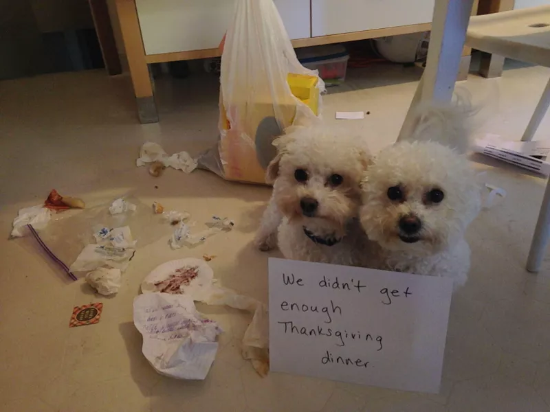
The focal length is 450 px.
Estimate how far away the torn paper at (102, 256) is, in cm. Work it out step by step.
Edge pixels: (69, 268), (134, 249)
Real span ≈ 14.9 cm
Span in the image = √((134 - 69)² + (268 - 249)²) = 68 px
Distance = focal length × real span / span in the image = 450 × 14.9 / 68 = 98.6 cm
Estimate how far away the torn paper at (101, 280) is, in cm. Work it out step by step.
Edge pixels: (85, 281), (121, 281)
Real span ≈ 7.2 cm
Span in the image = 121 - 85 = 36 px
Distance = focal length × real span / span in the image = 450 × 7.2 / 36 = 90.0 cm
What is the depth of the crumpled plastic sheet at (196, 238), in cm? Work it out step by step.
Edge pixels: (171, 235), (233, 227)
Real span ≈ 14.8 cm
Span in the image = √((233 - 171)² + (235 - 227)²) = 63 px
Distance = focal length × real span / span in the image = 450 × 14.8 / 63 = 105.7 cm
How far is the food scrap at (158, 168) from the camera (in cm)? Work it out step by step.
Edge pixels: (148, 168), (165, 168)
Real span ≈ 5.1 cm
Span in the image = 165 - 148 = 17 px
Distance = focal length × real span / span in the image = 450 × 5.1 / 17 = 135.0 cm
